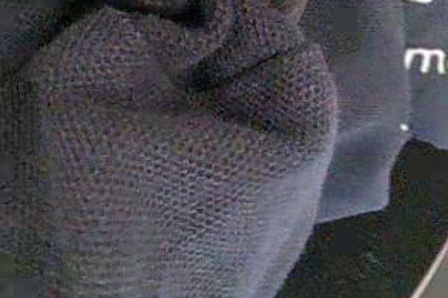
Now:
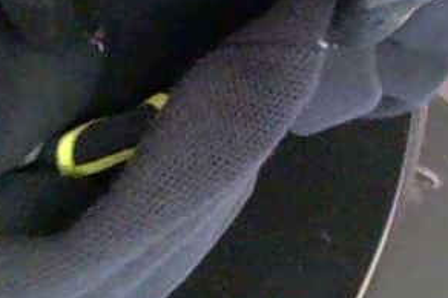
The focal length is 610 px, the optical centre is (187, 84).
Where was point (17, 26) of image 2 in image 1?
moved
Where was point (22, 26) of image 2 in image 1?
moved
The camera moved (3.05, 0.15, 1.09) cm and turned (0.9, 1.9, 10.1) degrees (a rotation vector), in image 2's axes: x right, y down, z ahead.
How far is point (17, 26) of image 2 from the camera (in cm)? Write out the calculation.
Match in image 1: it moved, so can't triangulate
Estimated depth: about 8.2 cm
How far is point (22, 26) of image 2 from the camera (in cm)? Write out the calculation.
Match in image 1: it moved, so can't triangulate
Estimated depth: about 8.2 cm
